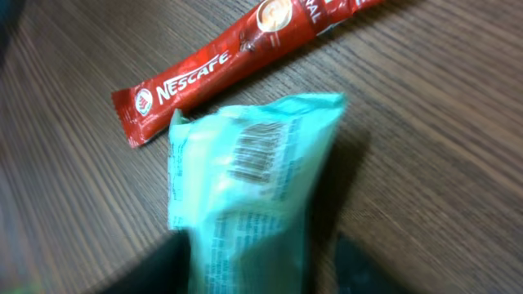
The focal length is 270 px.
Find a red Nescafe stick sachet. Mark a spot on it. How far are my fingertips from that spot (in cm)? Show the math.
Where the fingertips would meet: at (258, 243), depth: about 9.5 cm
Red Nescafe stick sachet: at (283, 23), depth: about 10.7 cm
Ahead = object depth - fingertip depth = 10.7 - 9.5 = 1.2 cm
Right of the fingertips: about 1.0 cm
Down from the fingertips: about -8.5 cm
Straight-line distance = sqrt(ahead^2 + right^2 + down^2) = sqrt(1.2^2 + 1.0^2 + (-8.5)^2) = 8.6 cm
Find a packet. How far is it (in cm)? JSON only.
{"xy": [249, 151], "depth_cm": 8.4}
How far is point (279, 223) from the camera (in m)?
0.084
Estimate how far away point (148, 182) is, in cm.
15.3
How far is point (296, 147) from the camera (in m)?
0.083
